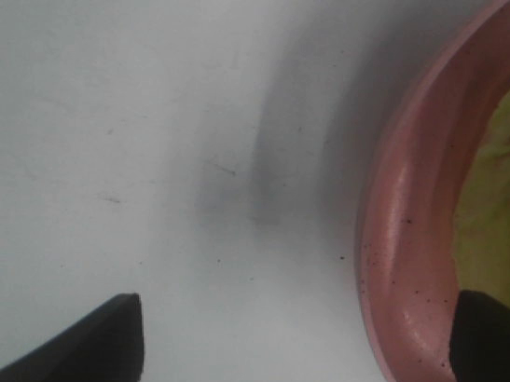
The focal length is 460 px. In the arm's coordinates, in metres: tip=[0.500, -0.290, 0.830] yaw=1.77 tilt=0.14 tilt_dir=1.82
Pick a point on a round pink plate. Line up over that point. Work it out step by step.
Round pink plate: at (400, 243)
Going straight down, the gripper lands at: (269, 218)
Offset right in the image ≈ 0.055 m
Offset up in the image ≈ -0.011 m
Image right, in the arm's axes = (cos(yaw), sin(yaw)) = (cos(1.77), sin(1.77)) = (-0.198, 0.980)
Image up, in the arm's axes = (-sin(yaw), cos(yaw)) = (-0.980, -0.198)
Move = offset right * image right + offset up * image up = 0.055 * (-0.198, 0.980) + (-0.011) * (-0.980, -0.198) = (0.000, 0.056) m
New position = tip + move = (0.500, -0.290) + (0.000, 0.056) = (0.500, -0.234) m
Distance to move = sqrt(0.000^2 + 0.056^2) = 0.056 m
Already lined up (within 0.02 m)? 0.056 >= 0.02, so no
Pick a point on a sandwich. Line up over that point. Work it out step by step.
Sandwich: at (495, 185)
Going straight down, the gripper lands at: (269, 218)
Offset right in the image ≈ 0.080 m
Offset up in the image ≈ 0.019 m
Image right, in the arm's axes = (cos(yaw), sin(yaw)) = (cos(1.77), sin(1.77)) = (-0.198, 0.980)
Image up, in the arm's axes = (-sin(yaw), cos(yaw)) = (-0.980, -0.198)
Move = offset right * image right + offset up * image up = 0.080 * (-0.198, 0.980) + 0.019 * (-0.980, -0.198) = (-0.034, 0.075) m
New position = tip + move = (0.500, -0.290) + (-0.034, 0.075) = (0.466, -0.215) m
Distance to move = sqrt((-0.034)^2 + 0.075^2) = 0.082 m
Already lined up (within 0.02 m)? 0.082 >= 0.02, so no
